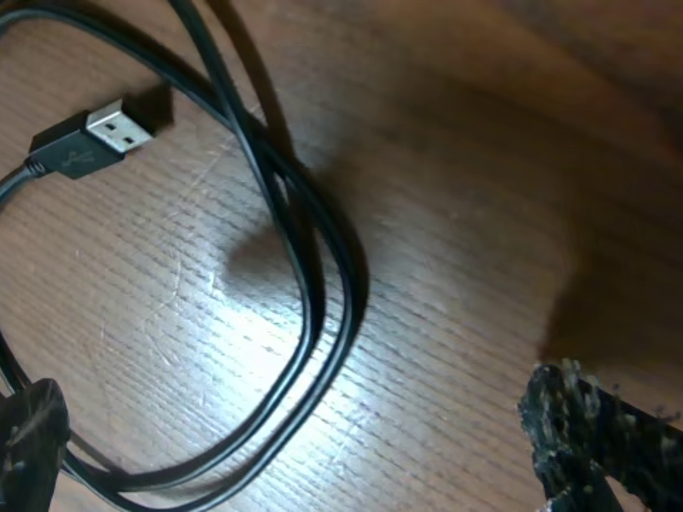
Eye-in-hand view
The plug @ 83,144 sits 12 cm from the camera.
